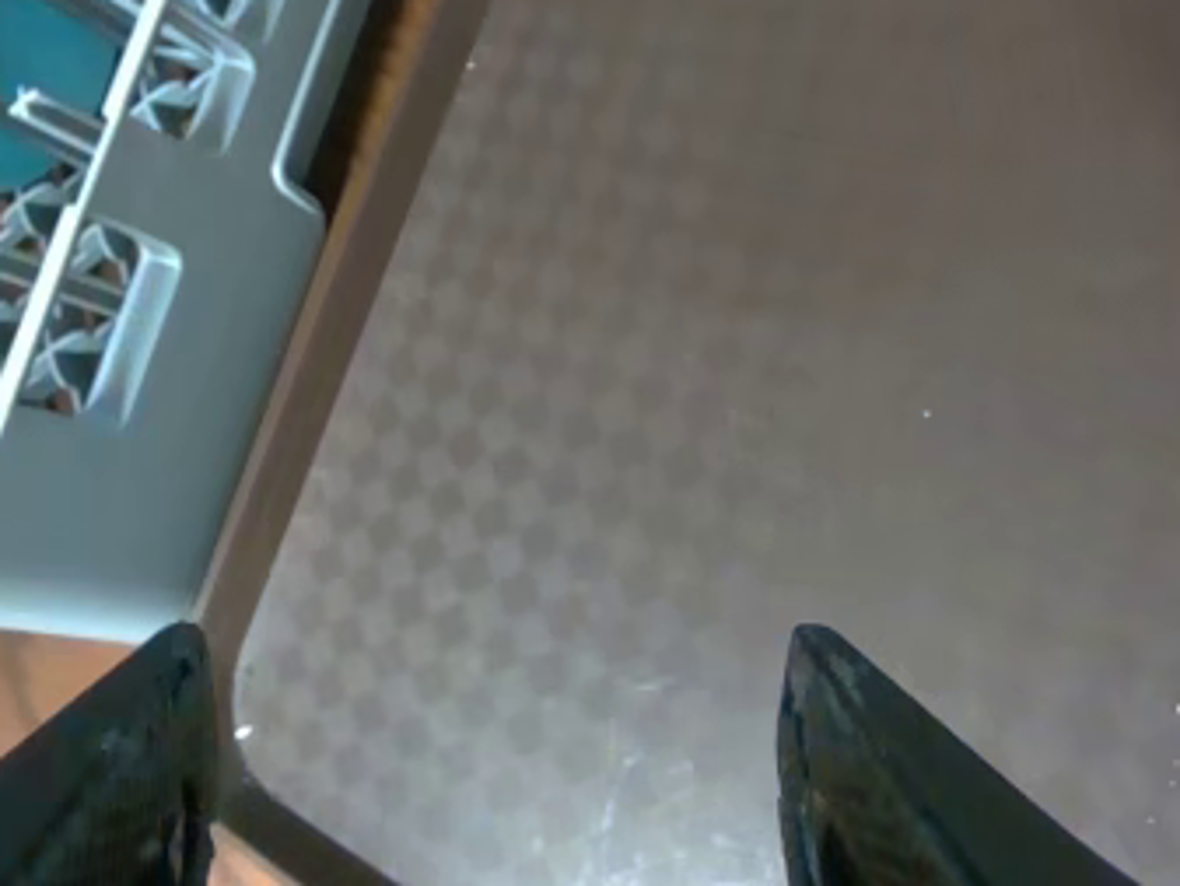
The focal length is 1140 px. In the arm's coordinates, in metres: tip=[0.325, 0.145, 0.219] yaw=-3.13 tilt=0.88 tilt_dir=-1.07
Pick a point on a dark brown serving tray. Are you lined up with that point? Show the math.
Dark brown serving tray: at (989, 54)
Spot straight below the gripper: (938, 700)
Offset right in the image ≈ 0.034 m
Offset up in the image ≈ 0.170 m
Image right, in the arm's axes = (cos(yaw), sin(yaw)) = (cos(-3.13), sin(-3.13)) = (-1.000, -0.012)
Image up, in the arm's axes = (-sin(yaw), cos(yaw)) = (0.012, -1.000)
Move = offset right · image right + offset up · image up = 0.034 · (-1.000, -0.012) + 0.170 · (0.012, -1.000) = (-0.032, -0.170) m
Goal = tip + move = (0.325, 0.145) + (-0.032, -0.170) = (0.293, -0.025) m
Length of the move = √((-0.032)² + (-0.170)²) = 0.173 m
Lined up (within 0.02 m)? 0.173 ≥ 0.02, so no
